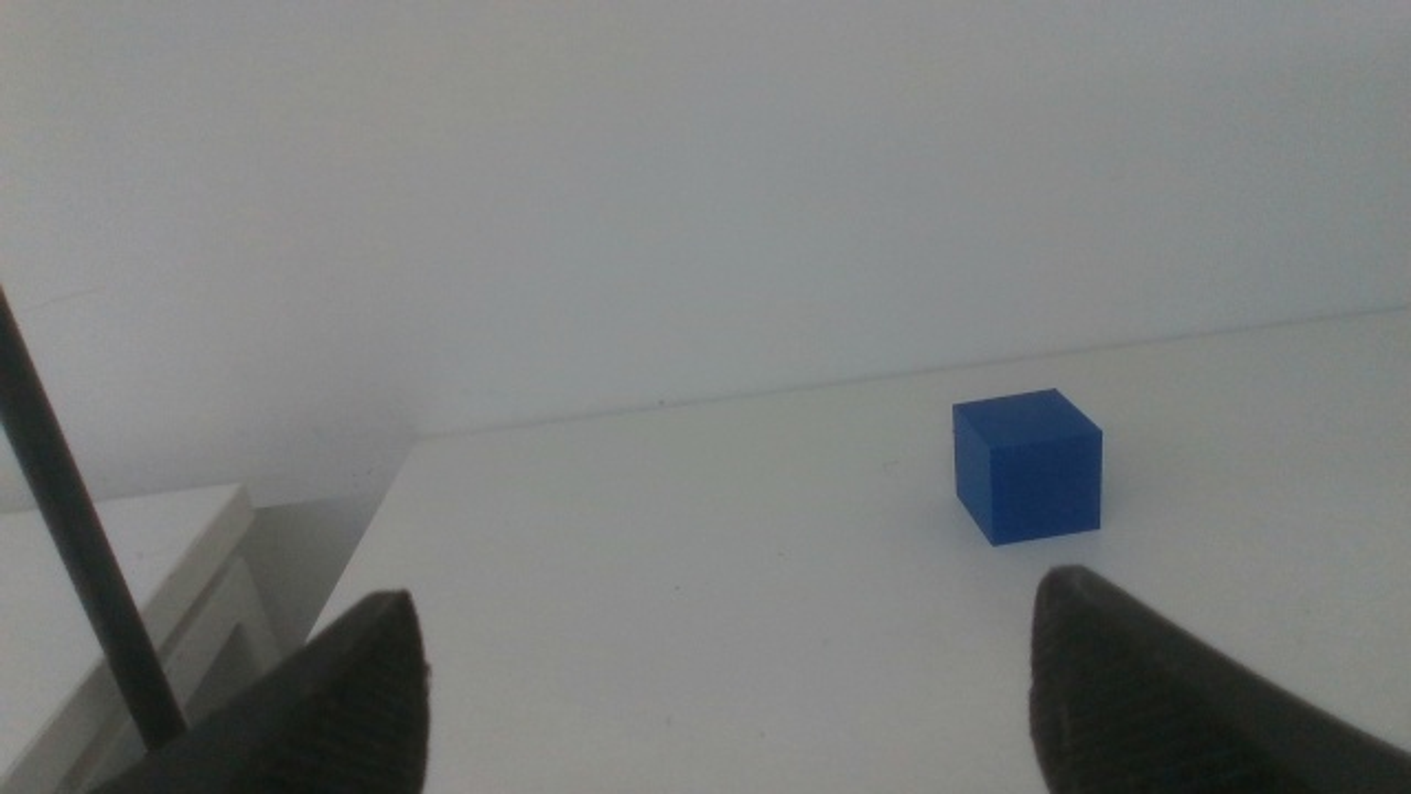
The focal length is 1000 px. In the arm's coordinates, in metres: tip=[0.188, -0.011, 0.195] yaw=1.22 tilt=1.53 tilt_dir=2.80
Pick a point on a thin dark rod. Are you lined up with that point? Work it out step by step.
Thin dark rod: at (80, 530)
Going straight down, the gripper lands: below the picture
Error right in the picture ≈ -0.255 m
Error up in the picture ≈ 0.235 m
Picture right, in the arm's axes = (cos(yaw), sin(yaw)) = (cos(1.22), sin(1.22)) = (0.344, 0.939)
Picture up, in the arm's axes = (-sin(yaw), cos(yaw)) = (-0.939, 0.344)
Move = error right * picture right + error up * picture up = -0.255 * (0.344, 0.939) + 0.235 * (-0.939, 0.344) = (-0.308, -0.159) m
Target = tip + move = (0.188, -0.011) + (-0.308, -0.159) = (-0.120, -0.170) m
Length of the move = sqrt((-0.308)^2 + (-0.159)^2) = 0.347 m
Lined up (within 0.02 m)? 0.347 >= 0.02, so no
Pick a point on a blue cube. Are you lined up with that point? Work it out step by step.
Blue cube: at (1030, 466)
Going straight down, the gripper lands: below the picture
Error right in the picture ≈ 0.119 m
Error up in the picture ≈ 0.281 m
Picture right, in the arm's axes = (cos(yaw), sin(yaw)) = (cos(1.22), sin(1.22)) = (0.344, 0.939)
Picture up, in the arm's axes = (-sin(yaw), cos(yaw)) = (-0.939, 0.344)
Move = error right * picture right + error up * picture up = 0.119 * (0.344, 0.939) + 0.281 * (-0.939, 0.344) = (-0.223, 0.208) m
Target = tip + move = (0.188, -0.011) + (-0.223, 0.208) = (-0.035, 0.197) m
Length of the move = sqrt((-0.223)^2 + 0.208^2) = 0.305 m
Lined up (within 0.02 m)? 0.305 >= 0.02, so no
